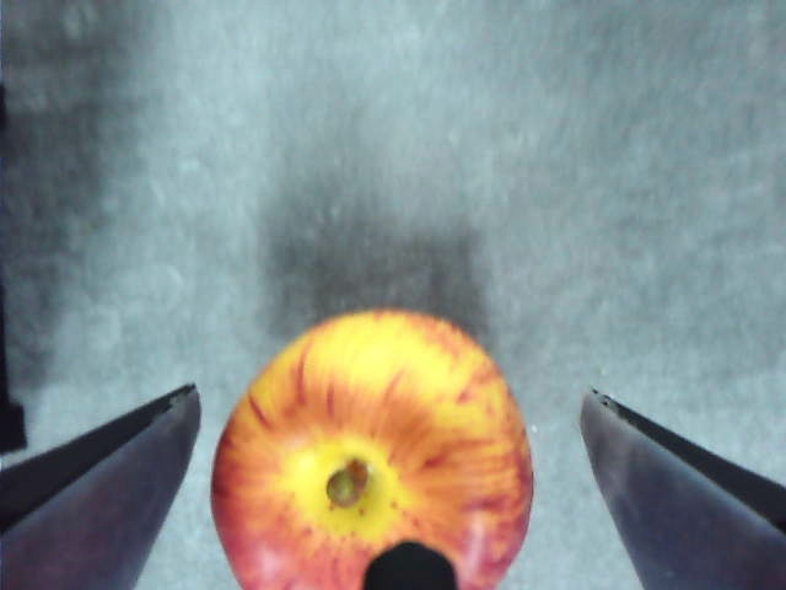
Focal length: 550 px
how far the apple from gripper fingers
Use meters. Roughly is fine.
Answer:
0.03m
